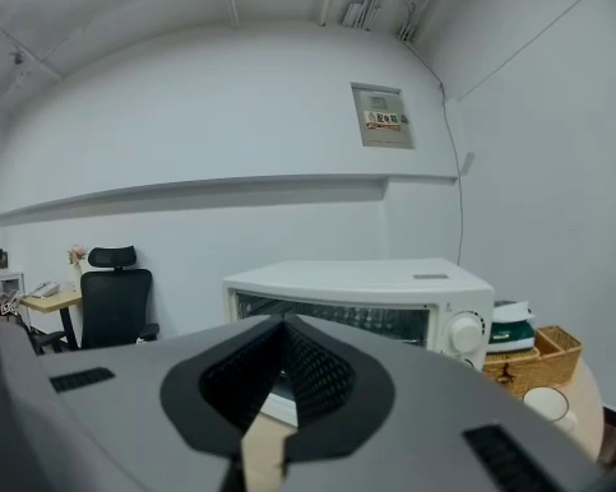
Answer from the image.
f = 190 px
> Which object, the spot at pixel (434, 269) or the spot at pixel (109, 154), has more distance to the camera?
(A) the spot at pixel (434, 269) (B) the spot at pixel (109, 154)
B
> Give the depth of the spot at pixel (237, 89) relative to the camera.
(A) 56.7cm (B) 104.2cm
B
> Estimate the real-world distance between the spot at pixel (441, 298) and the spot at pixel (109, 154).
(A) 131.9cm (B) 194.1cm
B
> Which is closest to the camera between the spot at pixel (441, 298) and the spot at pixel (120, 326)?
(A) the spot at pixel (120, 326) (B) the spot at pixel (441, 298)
B
